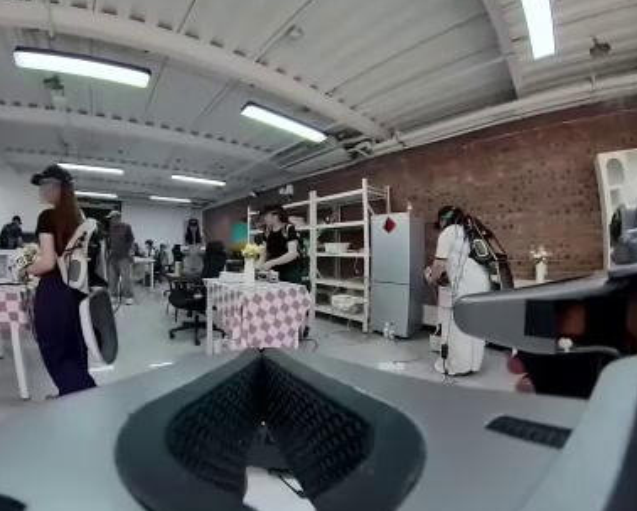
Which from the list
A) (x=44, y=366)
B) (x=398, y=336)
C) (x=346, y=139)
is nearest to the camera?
(x=44, y=366)

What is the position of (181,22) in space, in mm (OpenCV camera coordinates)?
(-995, -1862, 1335)

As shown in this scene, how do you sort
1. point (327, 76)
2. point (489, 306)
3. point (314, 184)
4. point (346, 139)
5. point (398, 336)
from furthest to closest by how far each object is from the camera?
point (314, 184) > point (346, 139) > point (398, 336) > point (327, 76) > point (489, 306)

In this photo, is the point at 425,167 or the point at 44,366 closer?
the point at 44,366

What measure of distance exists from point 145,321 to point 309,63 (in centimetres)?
373.9

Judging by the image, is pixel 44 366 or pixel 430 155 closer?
pixel 44 366

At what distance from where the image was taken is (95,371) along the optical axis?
150.9 centimetres

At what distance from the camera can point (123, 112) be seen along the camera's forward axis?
2415 mm

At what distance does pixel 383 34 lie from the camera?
1762 millimetres

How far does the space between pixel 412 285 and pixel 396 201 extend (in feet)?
4.29

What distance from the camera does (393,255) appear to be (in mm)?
3114

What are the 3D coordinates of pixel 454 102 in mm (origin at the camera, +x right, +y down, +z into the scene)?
(1815, -1869, 2855)

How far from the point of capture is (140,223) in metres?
4.37

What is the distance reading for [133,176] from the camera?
418.9cm

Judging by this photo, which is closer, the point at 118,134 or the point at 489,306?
the point at 489,306

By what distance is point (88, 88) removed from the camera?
1.75 meters

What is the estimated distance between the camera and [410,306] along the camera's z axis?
3.02 metres

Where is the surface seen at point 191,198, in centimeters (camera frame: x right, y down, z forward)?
(-274.2, -123.7, 496.1)

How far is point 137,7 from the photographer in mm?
1049

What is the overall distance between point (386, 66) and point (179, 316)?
4062mm

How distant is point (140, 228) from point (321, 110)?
4.22 meters

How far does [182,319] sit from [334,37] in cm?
375.9

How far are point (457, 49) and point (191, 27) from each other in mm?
2413
